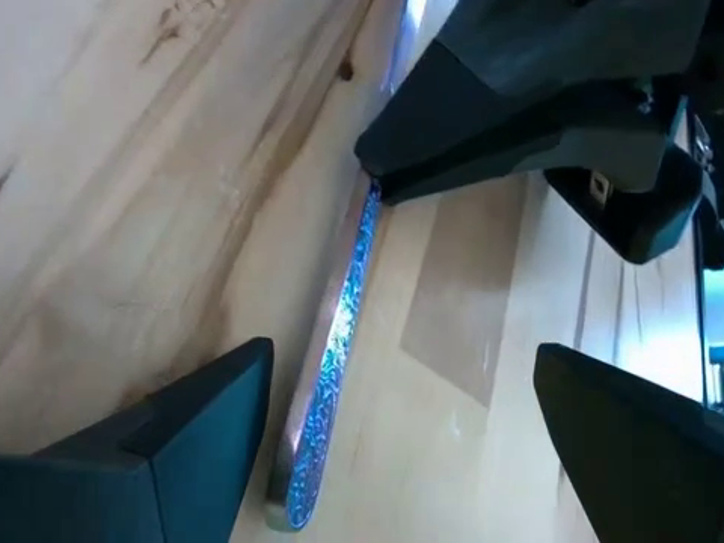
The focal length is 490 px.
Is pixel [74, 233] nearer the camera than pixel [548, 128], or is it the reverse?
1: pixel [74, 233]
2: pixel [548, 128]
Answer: 1
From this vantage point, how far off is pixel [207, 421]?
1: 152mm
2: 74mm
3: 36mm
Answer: 2
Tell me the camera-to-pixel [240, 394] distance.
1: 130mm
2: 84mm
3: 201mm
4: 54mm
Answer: 2
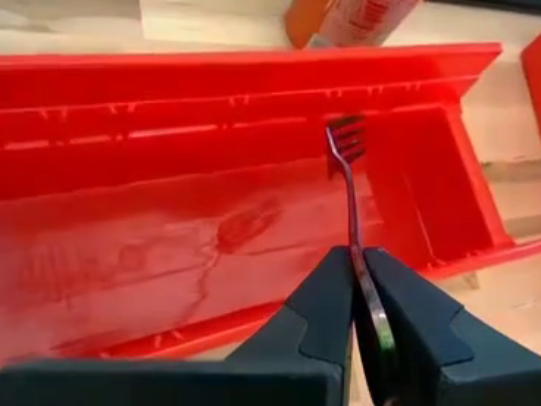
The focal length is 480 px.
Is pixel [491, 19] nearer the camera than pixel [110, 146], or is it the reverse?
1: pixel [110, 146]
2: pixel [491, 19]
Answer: 1
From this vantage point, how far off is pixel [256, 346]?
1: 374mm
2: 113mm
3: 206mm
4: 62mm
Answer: 4
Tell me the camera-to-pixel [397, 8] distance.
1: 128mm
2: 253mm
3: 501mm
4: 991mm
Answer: 2
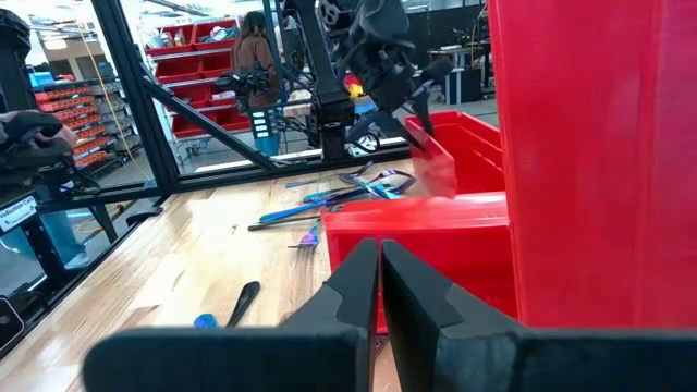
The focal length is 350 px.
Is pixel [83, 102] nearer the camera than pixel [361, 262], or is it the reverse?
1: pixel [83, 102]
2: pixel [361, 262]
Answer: 2
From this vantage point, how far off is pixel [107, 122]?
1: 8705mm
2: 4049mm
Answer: 2
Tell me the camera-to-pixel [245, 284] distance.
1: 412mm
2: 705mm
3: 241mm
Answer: 1
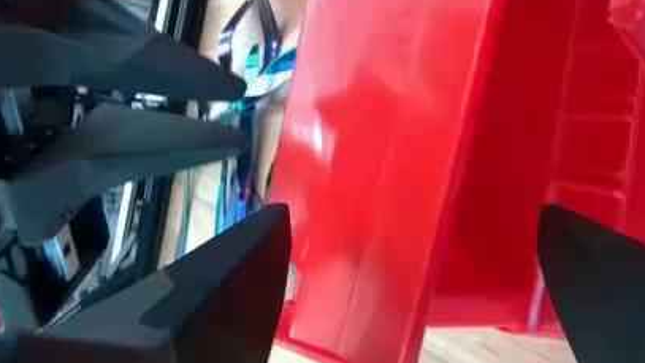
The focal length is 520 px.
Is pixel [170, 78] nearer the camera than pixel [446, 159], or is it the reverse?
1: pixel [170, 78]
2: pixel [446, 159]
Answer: 2
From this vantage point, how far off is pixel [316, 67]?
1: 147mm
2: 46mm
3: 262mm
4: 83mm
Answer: 1
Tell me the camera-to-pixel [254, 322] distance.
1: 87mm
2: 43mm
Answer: 1
